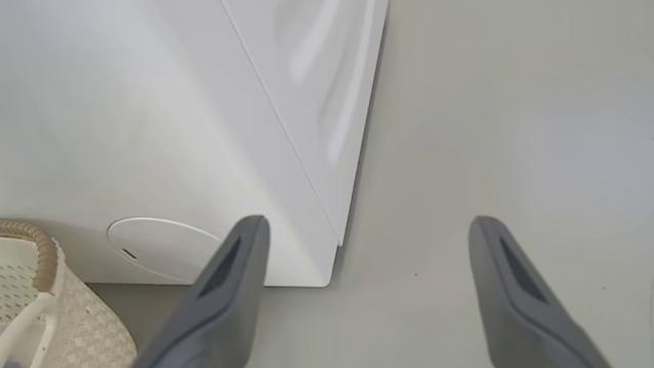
### If you measured straight from point (545, 16) to point (244, 99) with a ruler, what would you get? Measure in centimeters.
39.6 cm.

### Compute the depth of point (557, 274) in camera coordinates. Measure in centimeters.
33.8 cm.

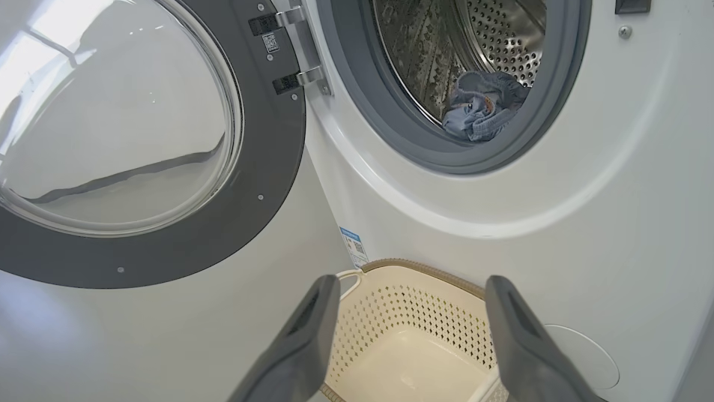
### If you measured straight from point (303, 196) to the basket at pixel (407, 310) with a ruler, what would you get? Measure in centimeters.
63.4 cm.

### Compute the depth of the basket at pixel (407, 310) in camera coordinates. Measure in centimeters.
55.3 cm.

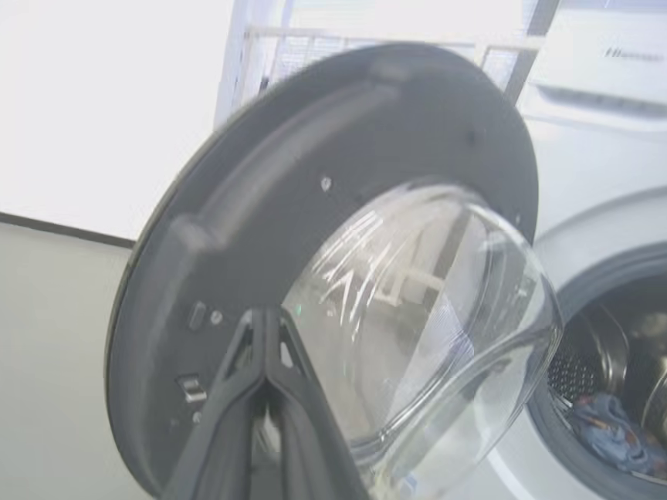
### If you measured straight from point (661, 249) to point (564, 214) with a ruler, what would you get? Measure in centimeters.
8.8 cm.

### Compute the depth of point (584, 284) in camera coordinates. Measure in centimeters.
44.2 cm.

